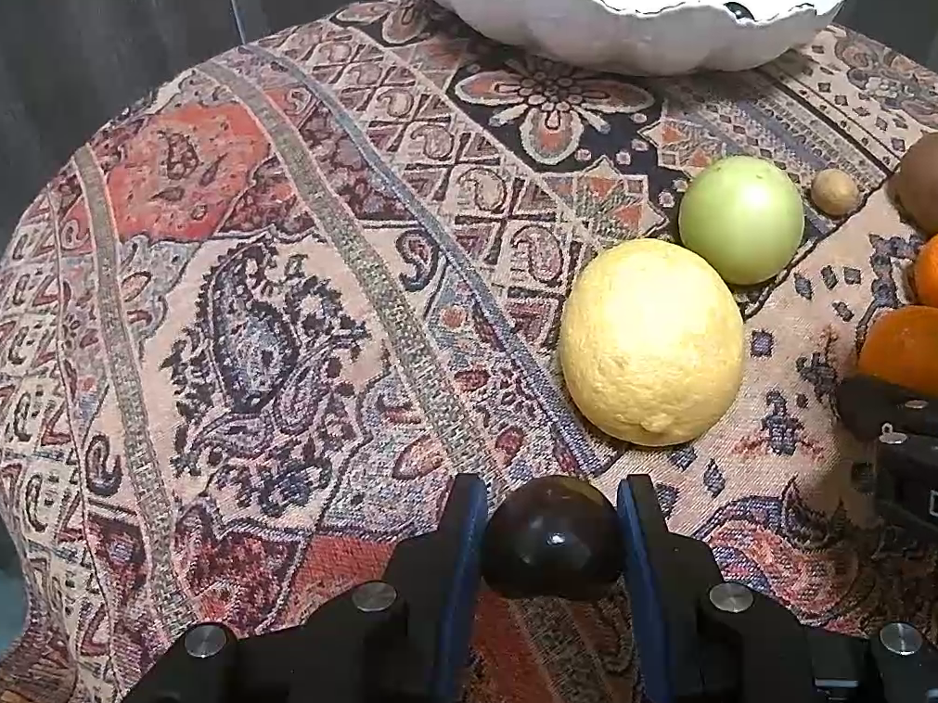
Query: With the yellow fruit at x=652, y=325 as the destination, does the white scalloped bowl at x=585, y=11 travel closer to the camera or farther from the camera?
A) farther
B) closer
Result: B) closer
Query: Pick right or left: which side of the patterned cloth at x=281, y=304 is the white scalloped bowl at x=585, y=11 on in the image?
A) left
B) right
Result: B) right
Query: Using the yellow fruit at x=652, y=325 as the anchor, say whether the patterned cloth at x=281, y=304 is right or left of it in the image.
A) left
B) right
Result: A) left
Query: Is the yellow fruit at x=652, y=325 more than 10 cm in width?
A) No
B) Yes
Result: A) No
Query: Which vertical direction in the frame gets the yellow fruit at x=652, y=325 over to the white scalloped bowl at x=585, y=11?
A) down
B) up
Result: B) up
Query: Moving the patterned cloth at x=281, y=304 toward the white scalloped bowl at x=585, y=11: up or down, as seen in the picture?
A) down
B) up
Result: B) up
